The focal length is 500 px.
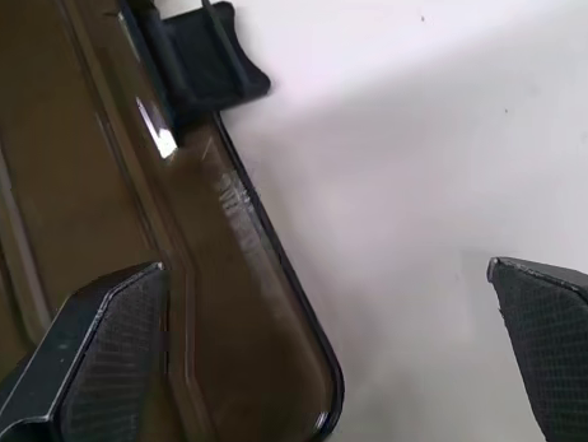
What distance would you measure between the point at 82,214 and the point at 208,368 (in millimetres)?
49

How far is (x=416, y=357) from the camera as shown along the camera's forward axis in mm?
111

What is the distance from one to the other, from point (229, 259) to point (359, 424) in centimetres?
4.6

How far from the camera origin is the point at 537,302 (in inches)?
3.41

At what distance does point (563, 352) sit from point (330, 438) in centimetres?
4.6

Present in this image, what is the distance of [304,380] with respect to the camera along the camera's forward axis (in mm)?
105

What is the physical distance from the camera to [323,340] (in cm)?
11.0

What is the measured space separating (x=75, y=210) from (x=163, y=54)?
0.052 m

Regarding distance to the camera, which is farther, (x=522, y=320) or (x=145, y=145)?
(x=145, y=145)

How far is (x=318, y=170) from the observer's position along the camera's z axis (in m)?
0.132

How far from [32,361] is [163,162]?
7.4 cm

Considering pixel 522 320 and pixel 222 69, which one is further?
pixel 222 69

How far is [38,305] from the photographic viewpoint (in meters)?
0.109

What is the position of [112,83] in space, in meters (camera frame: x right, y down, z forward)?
(-0.050, -0.038, 0.136)

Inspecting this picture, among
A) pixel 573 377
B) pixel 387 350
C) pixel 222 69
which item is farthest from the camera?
pixel 222 69

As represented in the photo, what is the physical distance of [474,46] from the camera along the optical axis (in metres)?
0.157

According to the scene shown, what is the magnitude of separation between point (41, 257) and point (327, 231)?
2.71 inches

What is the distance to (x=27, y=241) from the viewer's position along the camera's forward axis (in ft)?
0.379

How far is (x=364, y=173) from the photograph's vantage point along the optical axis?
0.133m

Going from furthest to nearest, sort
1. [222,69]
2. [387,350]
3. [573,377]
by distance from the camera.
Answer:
[222,69] > [387,350] > [573,377]

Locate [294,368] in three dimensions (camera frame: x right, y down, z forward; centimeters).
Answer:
(0.0, 3.2, 10.6)

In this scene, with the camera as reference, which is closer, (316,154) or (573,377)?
(573,377)

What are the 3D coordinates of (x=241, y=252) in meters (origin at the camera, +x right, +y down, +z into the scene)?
(-0.012, 0.008, 0.118)
